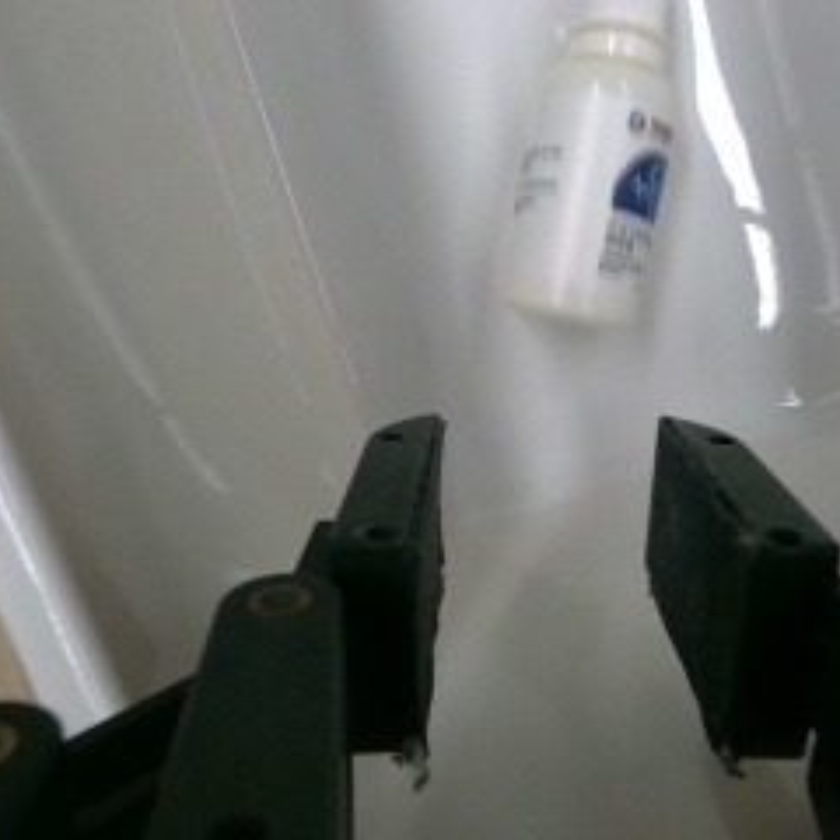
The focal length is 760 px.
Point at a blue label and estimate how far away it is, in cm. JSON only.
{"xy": [638, 183], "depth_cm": 18.9}
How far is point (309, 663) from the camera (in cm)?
6.2
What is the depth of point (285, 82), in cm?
18.2
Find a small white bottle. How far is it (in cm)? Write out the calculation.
Position in the image: (593, 162)
Edges: (530, 144), (668, 170)
Size in the image = √((668 − 530)² + (170 − 144)²) = 140 px
True size ≈ 3.5 cm
Distance = focal length × true size / size in the image = 760 × 3.5 / 140 = 19.0 cm
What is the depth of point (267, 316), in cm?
19.4
